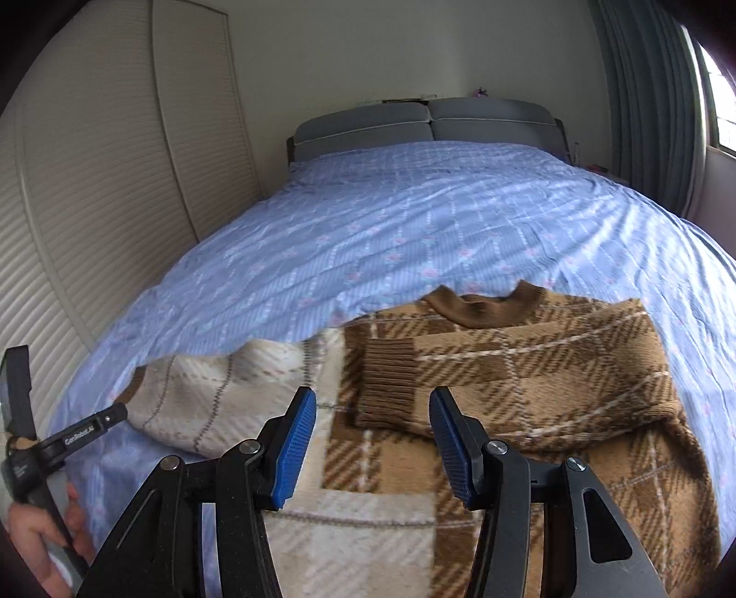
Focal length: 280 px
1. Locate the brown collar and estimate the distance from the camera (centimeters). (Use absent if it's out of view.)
(483, 308), 28 cm
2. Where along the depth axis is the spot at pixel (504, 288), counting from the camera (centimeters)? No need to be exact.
31
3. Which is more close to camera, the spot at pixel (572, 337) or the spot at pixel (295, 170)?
spot at pixel (572, 337)
